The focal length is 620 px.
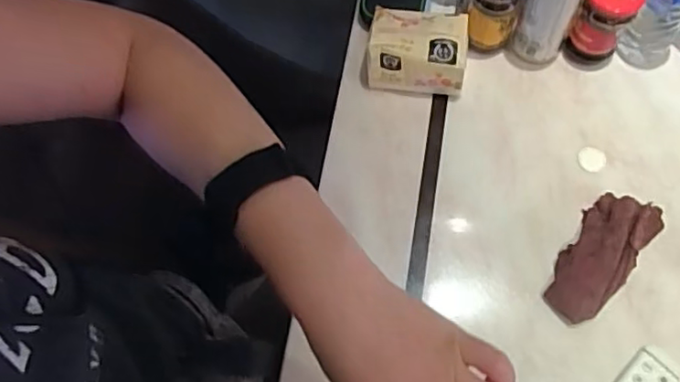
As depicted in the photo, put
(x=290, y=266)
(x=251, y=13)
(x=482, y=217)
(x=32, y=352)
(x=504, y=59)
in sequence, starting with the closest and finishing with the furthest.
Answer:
(x=32, y=352)
(x=290, y=266)
(x=482, y=217)
(x=504, y=59)
(x=251, y=13)

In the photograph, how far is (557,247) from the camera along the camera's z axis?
72.7 centimetres

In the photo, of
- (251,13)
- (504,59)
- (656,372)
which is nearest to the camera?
(656,372)

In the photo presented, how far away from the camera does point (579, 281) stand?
0.685 metres

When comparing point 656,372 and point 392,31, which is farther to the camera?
point 392,31

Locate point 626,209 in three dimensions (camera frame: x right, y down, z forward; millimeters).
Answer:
(337, 22, 709)

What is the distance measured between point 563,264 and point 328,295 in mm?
452

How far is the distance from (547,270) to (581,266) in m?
0.044

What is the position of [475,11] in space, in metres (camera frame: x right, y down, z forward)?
(0.175, -0.231, 0.784)

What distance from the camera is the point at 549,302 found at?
0.700 m

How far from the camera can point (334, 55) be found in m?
1.282

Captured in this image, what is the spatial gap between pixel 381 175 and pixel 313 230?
1.393 ft

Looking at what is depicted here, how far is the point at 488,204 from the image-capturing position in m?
0.754

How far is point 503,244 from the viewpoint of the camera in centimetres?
73.3

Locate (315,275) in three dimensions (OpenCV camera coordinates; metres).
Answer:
(-0.013, 0.047, 0.345)

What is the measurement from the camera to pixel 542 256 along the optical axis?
724mm

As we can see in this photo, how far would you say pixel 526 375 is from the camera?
2.198ft

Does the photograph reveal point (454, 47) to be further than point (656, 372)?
Yes

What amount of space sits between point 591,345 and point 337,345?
451 millimetres

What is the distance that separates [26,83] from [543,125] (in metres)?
0.647

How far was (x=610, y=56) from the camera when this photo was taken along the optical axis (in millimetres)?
825

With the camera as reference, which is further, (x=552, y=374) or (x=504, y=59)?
(x=504, y=59)

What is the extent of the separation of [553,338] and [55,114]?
1.829ft
